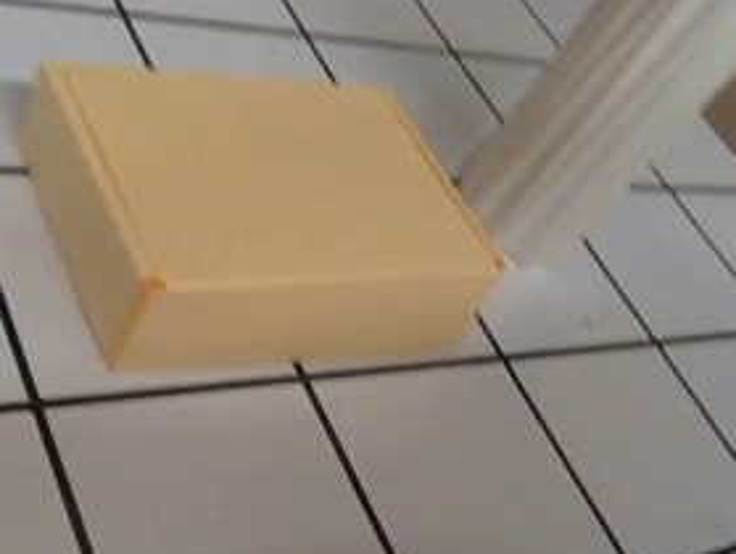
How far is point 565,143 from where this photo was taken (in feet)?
1.46

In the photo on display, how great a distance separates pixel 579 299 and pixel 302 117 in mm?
165

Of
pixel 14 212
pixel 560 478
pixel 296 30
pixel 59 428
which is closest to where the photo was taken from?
pixel 59 428

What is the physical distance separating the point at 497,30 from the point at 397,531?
381mm

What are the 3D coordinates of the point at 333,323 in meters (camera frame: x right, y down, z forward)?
(-0.012, 0.016, 0.363)

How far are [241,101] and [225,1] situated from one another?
0.483 ft

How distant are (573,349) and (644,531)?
0.09 metres

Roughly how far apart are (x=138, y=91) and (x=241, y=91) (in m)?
0.04

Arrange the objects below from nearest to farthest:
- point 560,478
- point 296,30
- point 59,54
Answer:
1. point 560,478
2. point 59,54
3. point 296,30

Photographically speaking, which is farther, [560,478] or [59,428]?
[560,478]

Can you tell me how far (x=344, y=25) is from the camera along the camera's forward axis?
55.6 cm

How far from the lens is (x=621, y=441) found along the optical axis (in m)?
0.43

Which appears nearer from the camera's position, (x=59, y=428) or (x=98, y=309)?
(x=59, y=428)

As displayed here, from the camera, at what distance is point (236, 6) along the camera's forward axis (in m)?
0.52

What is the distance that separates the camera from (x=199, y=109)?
14.61 inches

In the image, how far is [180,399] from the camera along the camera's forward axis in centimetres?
33.3

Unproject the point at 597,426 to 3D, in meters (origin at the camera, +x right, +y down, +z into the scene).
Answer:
(0.092, 0.061, 0.431)

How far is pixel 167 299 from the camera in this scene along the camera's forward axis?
309 millimetres

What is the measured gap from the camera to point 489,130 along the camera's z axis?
0.55 m

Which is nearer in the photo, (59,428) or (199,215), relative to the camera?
(59,428)

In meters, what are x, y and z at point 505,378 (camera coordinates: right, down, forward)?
(0.054, 0.041, 0.422)

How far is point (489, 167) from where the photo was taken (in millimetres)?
475

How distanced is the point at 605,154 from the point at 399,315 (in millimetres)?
120
